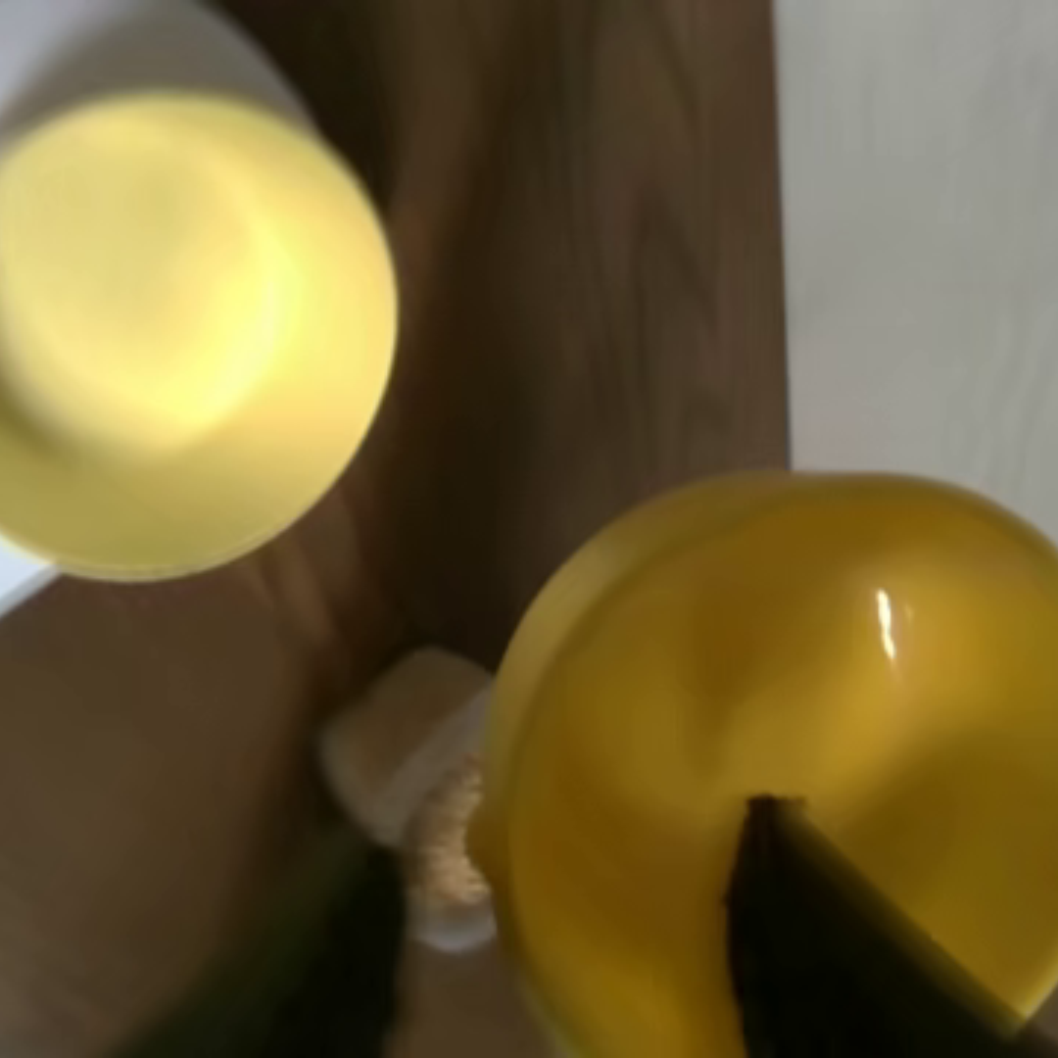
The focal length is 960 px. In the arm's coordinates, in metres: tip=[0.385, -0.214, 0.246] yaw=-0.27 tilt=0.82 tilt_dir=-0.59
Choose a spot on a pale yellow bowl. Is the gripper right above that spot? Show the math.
Pale yellow bowl: pixel (154, 307)
Going straight down, the gripper lands at: (553, 867)
Gap right in the picture ~ 0.056 m, ignoring height (the point only appears left of the landing spot because of the viewpoint)
Gap up in the picture ~ -0.032 m, ignoring height (the point only appears above the landing spot because of the viewpoint)
Picture right, in the arm's axes = (cos(yaw), sin(yaw)) = (cos(-0.27), sin(-0.27)) = (0.964, -0.267)
Picture up, in the arm's axes = (-sin(yaw), cos(yaw)) = (0.267, 0.964)
Move = gap right * picture right + gap up * picture up = 0.056 * (0.964, -0.267) + (-0.032) * (0.267, 0.964) = (0.045, -0.046) m
Goal = tip + move = (0.385, -0.214) + (0.045, -0.046) = (0.430, -0.260) m
Length of the move = sqrt(0.045**2 + (-0.046)**2) = 0.064 m
Lined up (within 0.02 m)? 0.064 >= 0.02, so no
